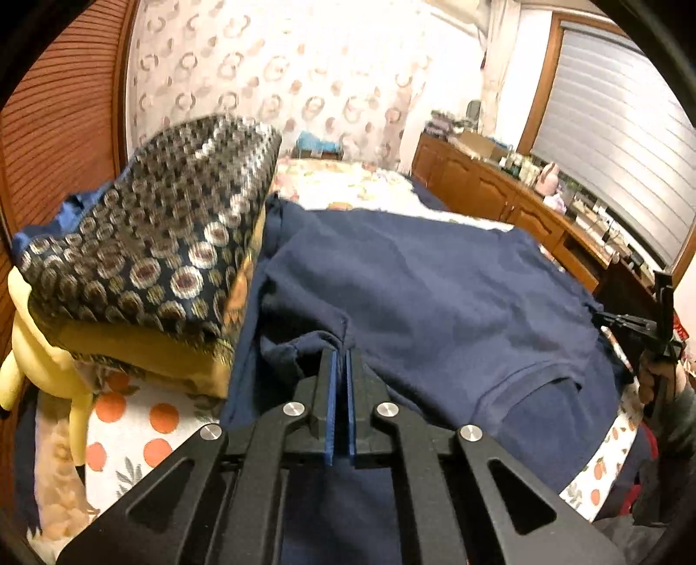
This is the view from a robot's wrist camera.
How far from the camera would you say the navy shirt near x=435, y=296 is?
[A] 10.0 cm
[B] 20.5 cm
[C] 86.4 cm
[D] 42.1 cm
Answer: B
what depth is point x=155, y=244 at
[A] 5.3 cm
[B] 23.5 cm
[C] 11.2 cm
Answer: C
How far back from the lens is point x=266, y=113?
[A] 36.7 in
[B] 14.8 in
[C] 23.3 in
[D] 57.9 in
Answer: D
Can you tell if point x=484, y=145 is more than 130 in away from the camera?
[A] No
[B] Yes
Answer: A
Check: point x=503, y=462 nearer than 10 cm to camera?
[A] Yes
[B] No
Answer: A
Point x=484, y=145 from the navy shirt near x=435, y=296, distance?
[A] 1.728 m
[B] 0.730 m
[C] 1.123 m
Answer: A
